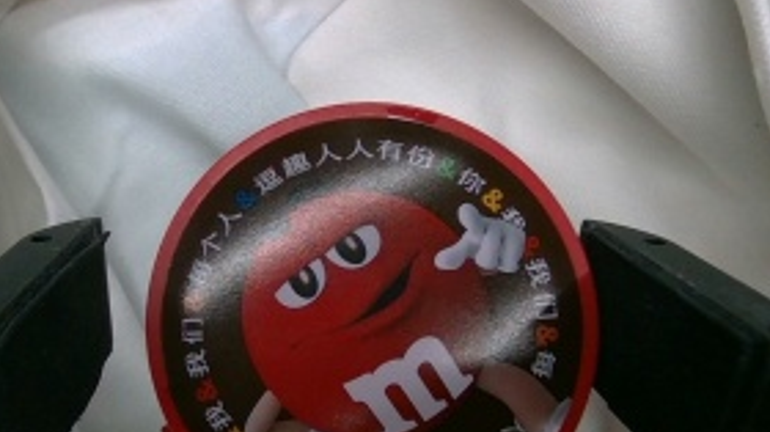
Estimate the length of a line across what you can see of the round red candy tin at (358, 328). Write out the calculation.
Actual size ≈ 5.6 cm
Edges: (147, 328), (595, 328)
Apparent size = 595 − 147 = 448 px
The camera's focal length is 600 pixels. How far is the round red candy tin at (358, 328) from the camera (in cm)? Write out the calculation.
Distance = focal length × actual size ÷ apparent size = 600 × 5.6 ÷ 448 = 7.5 cm
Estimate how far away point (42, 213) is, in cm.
16.0
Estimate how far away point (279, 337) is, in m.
0.077
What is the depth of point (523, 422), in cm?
7.9
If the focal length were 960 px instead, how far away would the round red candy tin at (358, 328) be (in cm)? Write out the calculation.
Distance = focal length × actual size ÷ apparent size = 960 × 5.6 ÷ 448 = 12.0 cm
